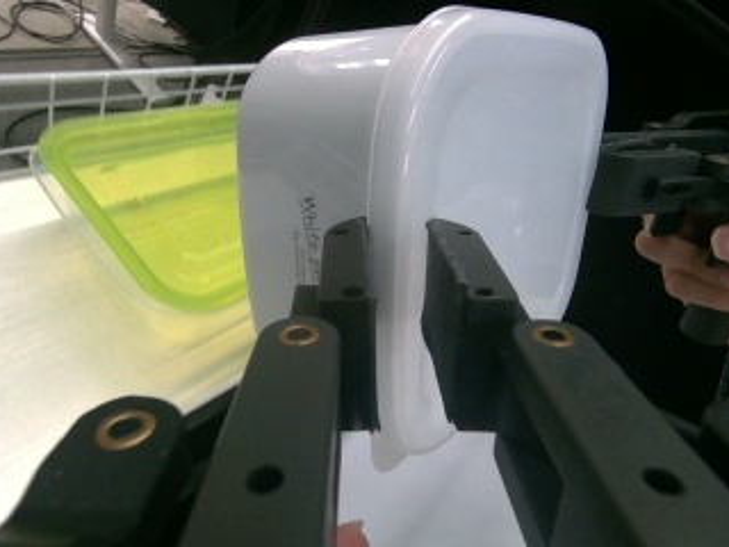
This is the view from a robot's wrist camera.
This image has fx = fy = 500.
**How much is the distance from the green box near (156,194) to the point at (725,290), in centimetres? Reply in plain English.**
In the real scene, the green box near (156,194) and the point at (725,290) are separated by 29.2 centimetres, point to point.

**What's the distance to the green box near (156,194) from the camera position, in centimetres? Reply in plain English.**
In this image, the depth of the green box near (156,194) is roughly 26.9 centimetres.

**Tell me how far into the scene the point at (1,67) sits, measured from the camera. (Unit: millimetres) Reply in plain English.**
In camera coordinates, the point at (1,67) has a depth of 1462 millimetres.

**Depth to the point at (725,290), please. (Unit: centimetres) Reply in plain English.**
Seen from the camera, the point at (725,290) lies at a depth of 23.4 centimetres.

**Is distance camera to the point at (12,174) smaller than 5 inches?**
No

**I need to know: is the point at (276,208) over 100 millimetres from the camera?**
Yes

